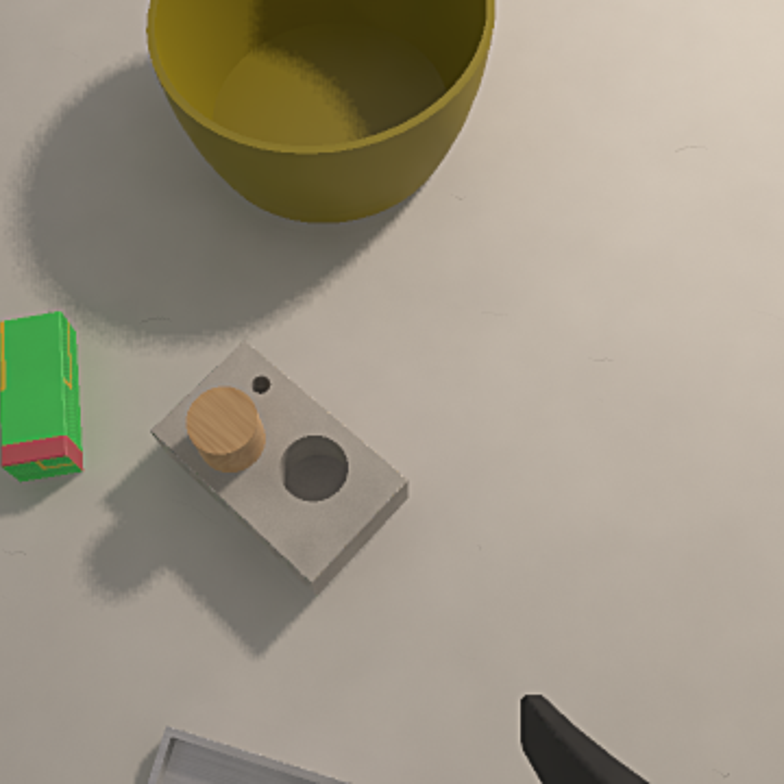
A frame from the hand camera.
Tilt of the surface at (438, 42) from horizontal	74 deg
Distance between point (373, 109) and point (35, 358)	22 centimeters
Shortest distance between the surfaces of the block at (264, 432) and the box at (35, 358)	4 centimeters
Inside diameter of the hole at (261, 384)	1 centimeter
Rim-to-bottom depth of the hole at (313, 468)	3 centimeters
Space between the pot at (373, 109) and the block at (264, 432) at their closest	7 centimeters
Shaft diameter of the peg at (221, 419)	3 centimeters
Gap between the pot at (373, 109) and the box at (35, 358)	10 centimeters
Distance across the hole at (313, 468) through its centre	3 centimeters
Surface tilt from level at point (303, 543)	0 deg
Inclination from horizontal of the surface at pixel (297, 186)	82 deg
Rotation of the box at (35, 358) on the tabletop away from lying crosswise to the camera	80 deg
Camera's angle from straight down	22 deg
